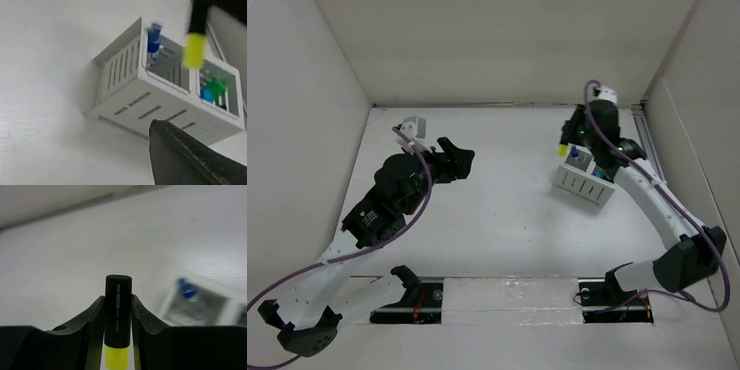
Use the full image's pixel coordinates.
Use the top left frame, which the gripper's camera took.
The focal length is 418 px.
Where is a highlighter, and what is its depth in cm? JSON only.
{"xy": [194, 52], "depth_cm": 40.5}
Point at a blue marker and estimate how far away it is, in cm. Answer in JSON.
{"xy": [154, 40], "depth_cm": 56.4}
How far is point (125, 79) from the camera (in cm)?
55.2
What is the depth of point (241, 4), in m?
0.37
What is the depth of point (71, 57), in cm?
64.9
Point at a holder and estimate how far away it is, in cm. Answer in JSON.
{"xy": [167, 87], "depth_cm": 53.4}
